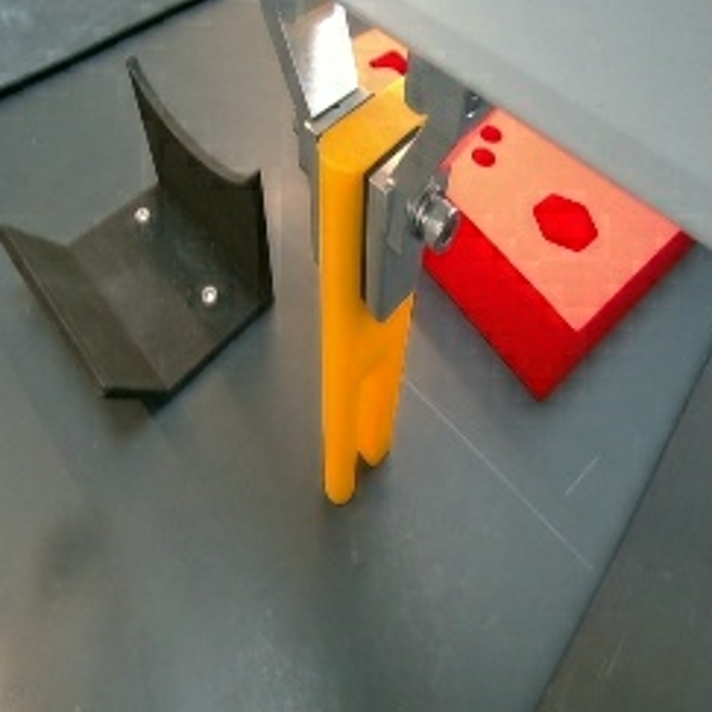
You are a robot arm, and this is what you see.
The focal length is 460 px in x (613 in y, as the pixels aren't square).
Pick the farther one: the surface at (218,150) or the surface at (271,637).
Answer: the surface at (218,150)
how far away is the surface at (168,259) from the camera in this shot
(in m)
Answer: roughly 0.289 meters
At what distance from the camera does the surface at (525,534) appear in m?
Answer: roughly 0.228 meters
I'd like the distance from the camera to the surface at (701,306). (in m)
Answer: roughly 0.301 meters
Using depth, how far is the surface at (429,543) from the surface at (218,150) in m?
Answer: roughly 0.270 meters
Please tell me whether the surface at (566,414) or the surface at (429,543) is farther from the camera.
Answer: the surface at (566,414)
